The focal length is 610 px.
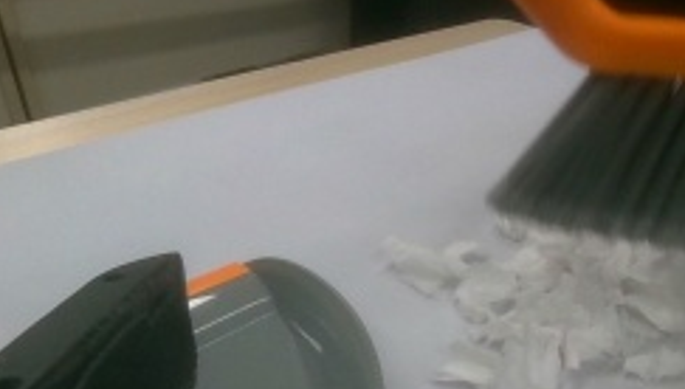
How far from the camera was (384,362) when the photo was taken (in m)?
0.232

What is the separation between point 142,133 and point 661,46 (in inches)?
12.40

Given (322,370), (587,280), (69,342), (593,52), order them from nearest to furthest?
(69,342), (593,52), (322,370), (587,280)

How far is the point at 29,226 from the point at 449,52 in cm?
38.7

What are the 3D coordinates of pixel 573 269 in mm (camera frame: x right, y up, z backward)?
(110, -35, -280)

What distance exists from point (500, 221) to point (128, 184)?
0.666 feet

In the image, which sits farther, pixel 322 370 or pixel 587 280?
pixel 587 280

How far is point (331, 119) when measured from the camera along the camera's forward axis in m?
0.428

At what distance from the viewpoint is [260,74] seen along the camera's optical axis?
56.5cm

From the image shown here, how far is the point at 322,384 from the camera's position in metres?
0.215

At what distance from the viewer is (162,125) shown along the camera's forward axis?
1.370 feet

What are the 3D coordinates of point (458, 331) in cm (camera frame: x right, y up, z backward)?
(4.8, -5.6, -24.5)

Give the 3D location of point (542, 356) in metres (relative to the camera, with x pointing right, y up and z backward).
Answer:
(0.078, -0.063, -0.228)

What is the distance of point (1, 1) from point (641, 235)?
1.424 metres

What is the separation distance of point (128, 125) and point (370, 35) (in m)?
1.319

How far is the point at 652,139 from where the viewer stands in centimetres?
19.4

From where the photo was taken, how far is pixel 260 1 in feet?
5.486

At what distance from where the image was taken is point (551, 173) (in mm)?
204

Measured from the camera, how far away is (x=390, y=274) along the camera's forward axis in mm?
278

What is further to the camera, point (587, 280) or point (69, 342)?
point (587, 280)

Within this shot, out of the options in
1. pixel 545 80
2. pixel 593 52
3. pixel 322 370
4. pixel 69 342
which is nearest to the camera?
pixel 69 342

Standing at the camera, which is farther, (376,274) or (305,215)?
(305,215)

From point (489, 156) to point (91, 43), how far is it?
130.6cm
